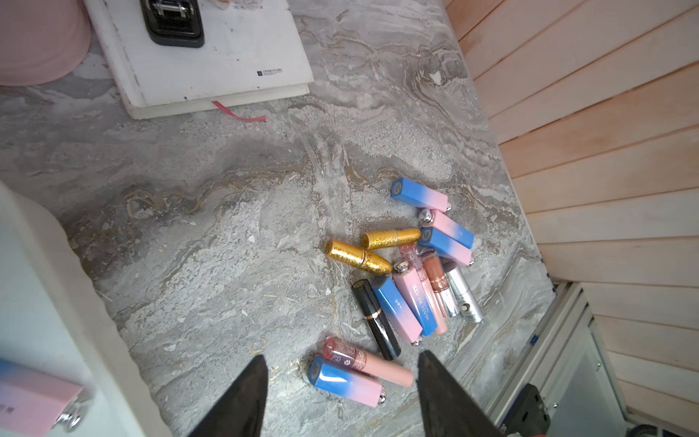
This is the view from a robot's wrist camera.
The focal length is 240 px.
Q1. Determine how far the end effector tips are from the peach gloss tube at (340, 352).
(A) 6.0 centimeters
(B) 14.8 centimeters
(C) 9.5 centimeters
A1. B

